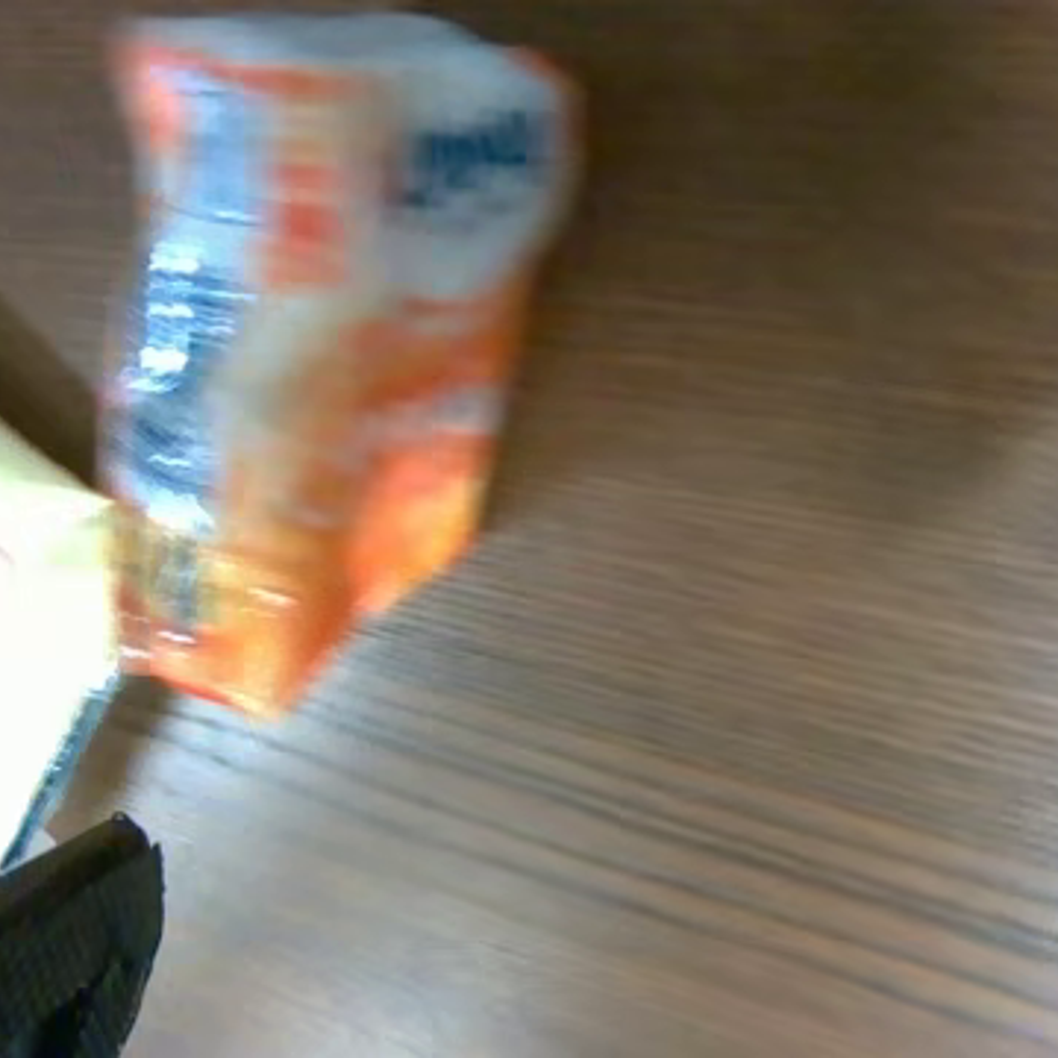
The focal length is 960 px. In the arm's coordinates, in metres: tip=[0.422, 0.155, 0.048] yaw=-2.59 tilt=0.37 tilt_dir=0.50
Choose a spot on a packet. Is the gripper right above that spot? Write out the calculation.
Packet: pixel (357, 142)
Where the gripper would land: (745, 627)
Error right in the image ≈ -0.028 m
Error up in the image ≈ 0.068 m
Image right, in the arm's axes = (cos(yaw), sin(yaw)) = (cos(-2.59), sin(-2.59)) = (-0.852, -0.524)
Image up, in the arm's axes = (-sin(yaw), cos(yaw)) = (0.524, -0.852)
Move = error right × image right + error up × image up = -0.028 × (-0.852, -0.524) + 0.068 × (0.524, -0.852) = (0.059, -0.043) m
New position = tip + move = (0.422, 0.155) + (0.059, -0.043) = (0.481, 0.112) m
Length of the move = √(0.059² + (-0.043)²) = 0.073 m
Lined up (within 0.02 m)? 0.073 ≥ 0.02, so no
